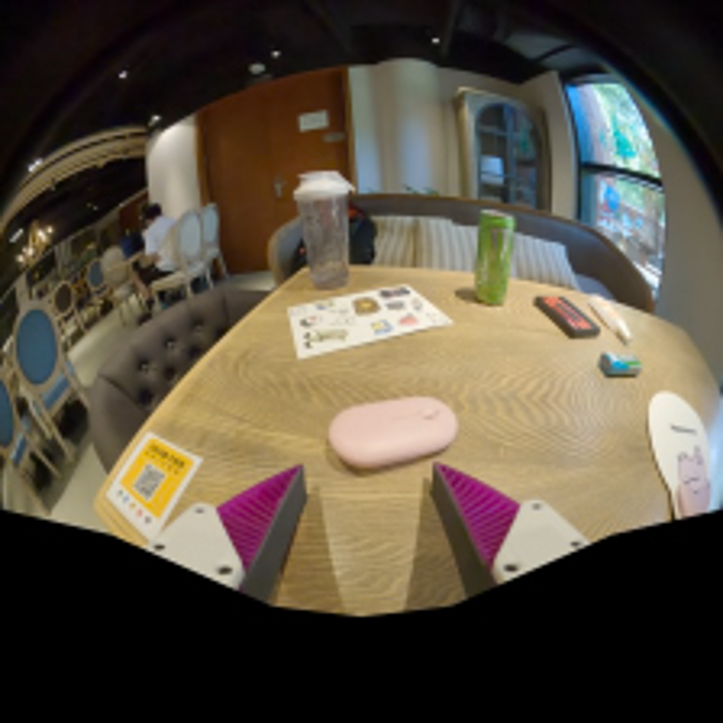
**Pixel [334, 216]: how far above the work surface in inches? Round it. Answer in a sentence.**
Its height is 5 inches.

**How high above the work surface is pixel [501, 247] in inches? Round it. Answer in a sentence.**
It's 4 inches up.

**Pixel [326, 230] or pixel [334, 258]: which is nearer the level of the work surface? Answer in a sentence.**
It's pixel [334, 258].

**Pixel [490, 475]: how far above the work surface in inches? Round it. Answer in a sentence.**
It's 0 inches up.

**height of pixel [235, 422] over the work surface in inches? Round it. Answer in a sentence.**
Its height is 0 inches.

